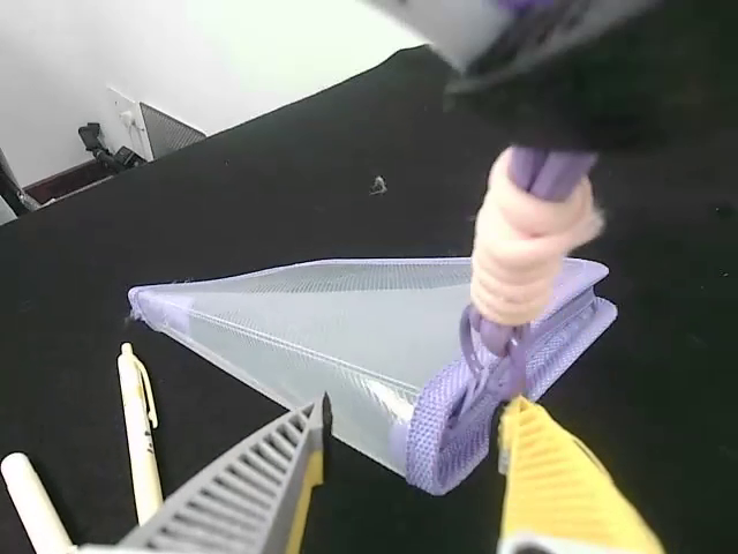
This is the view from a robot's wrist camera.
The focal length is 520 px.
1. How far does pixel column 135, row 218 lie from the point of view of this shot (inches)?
around 15.0 inches
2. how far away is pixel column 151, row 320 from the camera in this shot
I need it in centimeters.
around 30.8 centimeters
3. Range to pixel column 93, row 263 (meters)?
around 0.351 meters
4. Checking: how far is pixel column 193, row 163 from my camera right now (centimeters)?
around 42.6 centimeters
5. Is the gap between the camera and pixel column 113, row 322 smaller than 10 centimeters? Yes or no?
no
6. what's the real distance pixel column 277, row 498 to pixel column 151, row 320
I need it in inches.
around 10.0 inches
